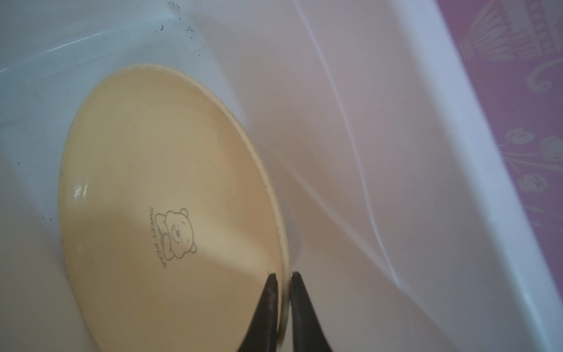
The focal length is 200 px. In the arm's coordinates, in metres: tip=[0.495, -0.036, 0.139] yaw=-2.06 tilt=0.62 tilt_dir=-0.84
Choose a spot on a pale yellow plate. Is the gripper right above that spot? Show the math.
Pale yellow plate: pixel (173, 231)
Going straight down, the gripper lands at: (255, 236)
Gap right in the picture ~ -0.064 m
Gap up in the picture ~ 0.017 m
Picture right, in the arm's axes = (cos(yaw), sin(yaw)) = (cos(-2.06), sin(-2.06)) = (-0.470, -0.883)
Picture up, in the arm's axes = (-sin(yaw), cos(yaw)) = (0.883, -0.470)
Move = gap right * picture right + gap up * picture up = -0.064 * (-0.470, -0.883) + 0.017 * (0.883, -0.470) = (0.045, 0.049) m
New position = tip + move = (0.495, -0.036) + (0.045, 0.049) = (0.540, 0.013) m
Distance to move = sqrt(0.045**2 + 0.049**2) = 0.067 m
Lined up (within 0.02 m)? 0.067 >= 0.02, so no
